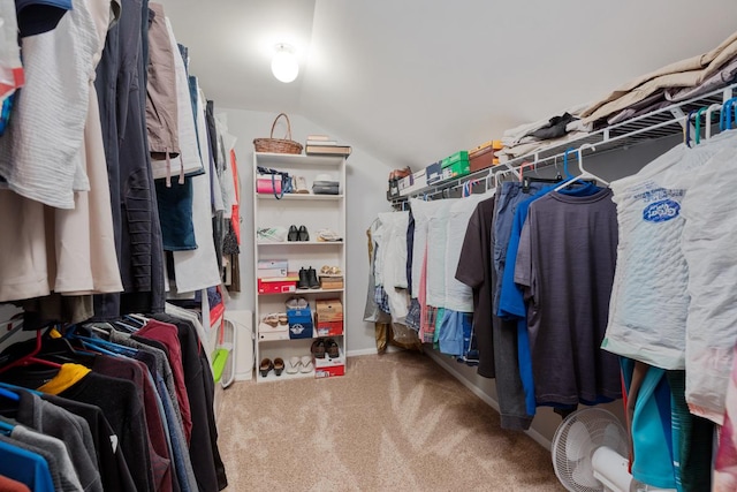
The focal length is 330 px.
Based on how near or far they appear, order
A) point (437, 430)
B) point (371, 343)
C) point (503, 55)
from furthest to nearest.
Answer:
1. point (371, 343)
2. point (437, 430)
3. point (503, 55)

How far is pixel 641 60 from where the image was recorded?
3.54 ft

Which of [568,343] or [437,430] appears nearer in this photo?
[568,343]

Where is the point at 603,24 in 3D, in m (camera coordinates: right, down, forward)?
(0.74, -0.69, 1.02)

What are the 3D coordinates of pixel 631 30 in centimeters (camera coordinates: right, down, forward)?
(81, -66, 100)

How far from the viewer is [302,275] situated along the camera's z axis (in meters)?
2.73

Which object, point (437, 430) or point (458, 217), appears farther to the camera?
point (437, 430)

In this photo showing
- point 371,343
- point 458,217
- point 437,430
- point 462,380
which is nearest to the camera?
point 458,217

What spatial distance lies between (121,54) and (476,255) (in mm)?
1281

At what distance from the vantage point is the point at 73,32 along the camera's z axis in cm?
46

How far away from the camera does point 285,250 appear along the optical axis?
289cm

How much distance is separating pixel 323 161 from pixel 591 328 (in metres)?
2.29

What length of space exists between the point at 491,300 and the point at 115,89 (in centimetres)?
135

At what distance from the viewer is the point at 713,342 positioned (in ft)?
1.99

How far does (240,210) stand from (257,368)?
132 cm

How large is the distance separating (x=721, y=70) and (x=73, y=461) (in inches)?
62.9

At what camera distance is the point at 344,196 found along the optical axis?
106 inches

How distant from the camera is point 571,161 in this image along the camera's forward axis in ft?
5.11

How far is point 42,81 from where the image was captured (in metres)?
0.43

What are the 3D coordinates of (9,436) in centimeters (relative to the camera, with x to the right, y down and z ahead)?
(-58, 31, 53)

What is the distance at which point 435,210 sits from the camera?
176 centimetres

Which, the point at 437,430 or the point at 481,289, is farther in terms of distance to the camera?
the point at 437,430

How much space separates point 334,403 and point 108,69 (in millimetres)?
2176
